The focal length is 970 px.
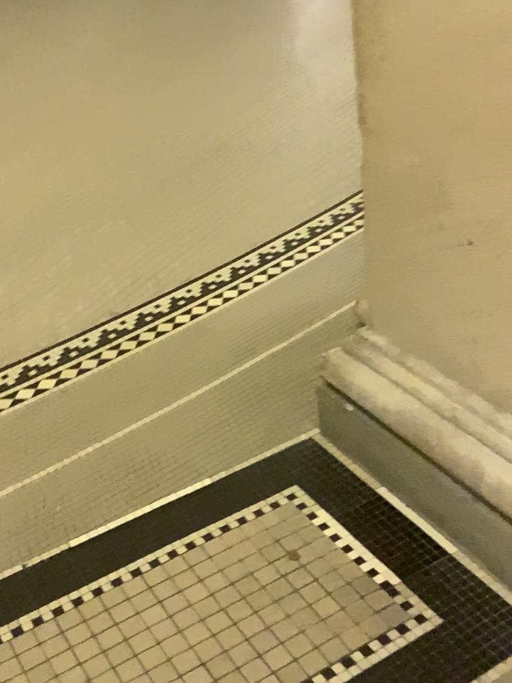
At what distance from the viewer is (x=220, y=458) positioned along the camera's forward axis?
222 cm

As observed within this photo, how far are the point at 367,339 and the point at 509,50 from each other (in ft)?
2.69

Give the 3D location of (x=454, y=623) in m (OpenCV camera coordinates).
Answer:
(0.35, 0.49, 1.72)

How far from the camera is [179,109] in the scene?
4639 millimetres

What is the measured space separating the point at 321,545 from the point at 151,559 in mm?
336

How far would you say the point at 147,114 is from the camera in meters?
4.62

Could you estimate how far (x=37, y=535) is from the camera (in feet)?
6.72

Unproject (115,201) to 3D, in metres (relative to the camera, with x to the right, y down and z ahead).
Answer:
(-0.53, -0.53, 3.68)

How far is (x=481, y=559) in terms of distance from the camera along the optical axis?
6.01 ft

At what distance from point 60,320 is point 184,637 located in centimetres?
134

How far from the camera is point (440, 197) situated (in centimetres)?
171

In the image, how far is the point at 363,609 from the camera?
1770 millimetres

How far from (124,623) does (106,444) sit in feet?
1.88

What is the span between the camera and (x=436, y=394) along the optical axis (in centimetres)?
189

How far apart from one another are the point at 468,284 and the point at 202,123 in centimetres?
289

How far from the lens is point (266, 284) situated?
2.95 metres

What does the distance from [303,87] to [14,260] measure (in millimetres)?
2062

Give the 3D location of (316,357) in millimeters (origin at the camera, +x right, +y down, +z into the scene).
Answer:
(159, 41, 2523)
